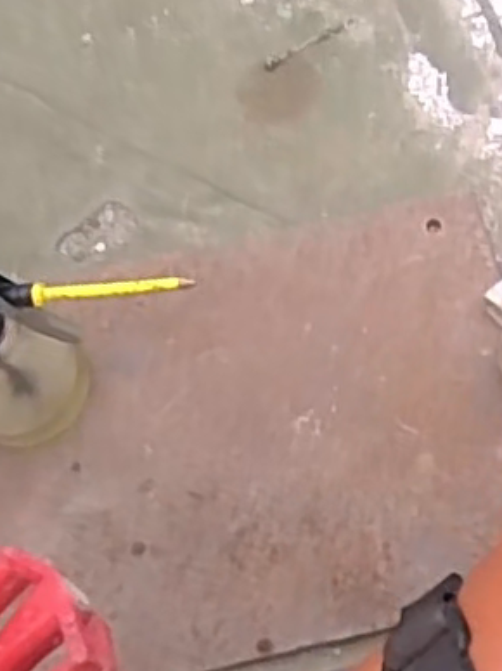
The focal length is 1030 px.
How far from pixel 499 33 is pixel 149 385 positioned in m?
0.381

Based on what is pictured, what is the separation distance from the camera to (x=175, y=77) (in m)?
0.763

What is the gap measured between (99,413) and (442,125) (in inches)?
12.15

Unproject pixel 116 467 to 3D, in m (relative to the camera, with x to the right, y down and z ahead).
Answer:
(-0.081, 0.079, 0.649)

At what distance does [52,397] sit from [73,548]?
92 mm

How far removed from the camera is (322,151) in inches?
28.28

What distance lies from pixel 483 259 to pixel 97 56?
332mm

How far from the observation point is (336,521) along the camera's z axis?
0.621 meters

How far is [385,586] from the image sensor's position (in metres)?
0.602

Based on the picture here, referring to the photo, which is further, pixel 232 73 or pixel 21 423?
pixel 232 73

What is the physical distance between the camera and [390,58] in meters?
0.747

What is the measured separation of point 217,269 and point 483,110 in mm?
230

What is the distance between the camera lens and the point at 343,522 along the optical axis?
62.0 centimetres

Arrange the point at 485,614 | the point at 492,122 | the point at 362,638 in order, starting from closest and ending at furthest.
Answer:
the point at 485,614, the point at 362,638, the point at 492,122

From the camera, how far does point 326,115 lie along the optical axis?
2.393 ft

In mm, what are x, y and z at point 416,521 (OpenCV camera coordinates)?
(97, 108, 613)

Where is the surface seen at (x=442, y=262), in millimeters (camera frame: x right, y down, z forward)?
(125, -48, 670)

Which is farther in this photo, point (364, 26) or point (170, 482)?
point (364, 26)

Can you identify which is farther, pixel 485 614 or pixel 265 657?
pixel 265 657

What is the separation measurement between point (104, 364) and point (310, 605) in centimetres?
19.8

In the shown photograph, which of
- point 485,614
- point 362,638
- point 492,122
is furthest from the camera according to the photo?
point 492,122

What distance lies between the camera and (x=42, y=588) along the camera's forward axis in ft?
1.517

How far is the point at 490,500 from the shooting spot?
61.3cm
